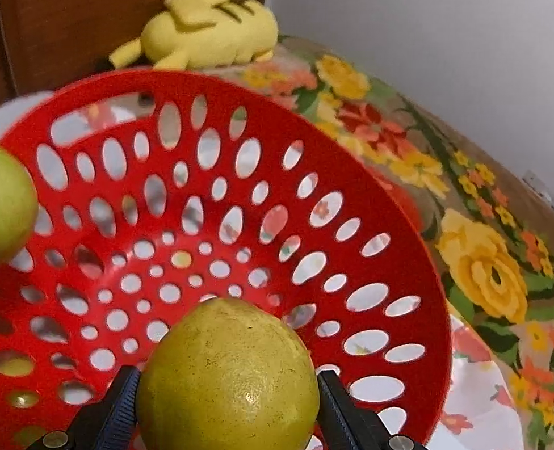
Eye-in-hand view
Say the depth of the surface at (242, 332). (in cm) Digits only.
9.7

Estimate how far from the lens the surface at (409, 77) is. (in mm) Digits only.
1727

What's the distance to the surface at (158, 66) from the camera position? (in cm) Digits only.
72.3

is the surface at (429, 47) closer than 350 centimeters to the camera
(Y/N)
Y.

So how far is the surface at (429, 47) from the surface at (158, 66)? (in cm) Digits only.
147.0

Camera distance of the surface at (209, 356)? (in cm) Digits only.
8.9

